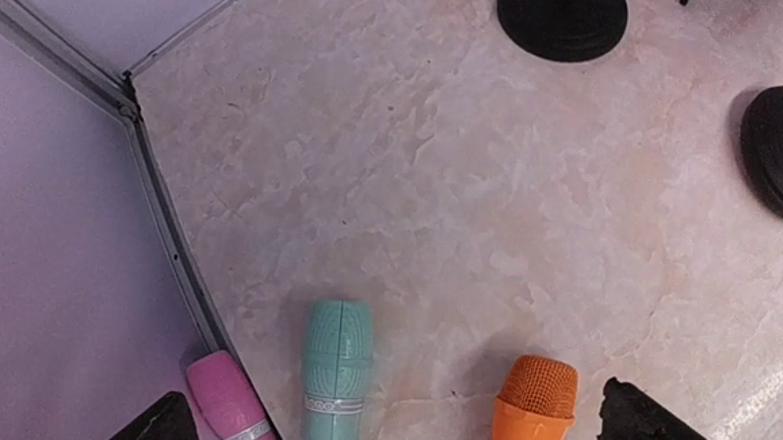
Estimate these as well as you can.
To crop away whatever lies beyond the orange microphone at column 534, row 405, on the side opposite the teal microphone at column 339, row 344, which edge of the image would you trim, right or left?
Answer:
right
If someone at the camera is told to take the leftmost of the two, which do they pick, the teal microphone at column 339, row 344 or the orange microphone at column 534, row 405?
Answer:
the teal microphone
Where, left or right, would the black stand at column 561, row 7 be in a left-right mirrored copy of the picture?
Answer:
left
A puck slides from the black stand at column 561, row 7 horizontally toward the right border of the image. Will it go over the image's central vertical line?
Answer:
no
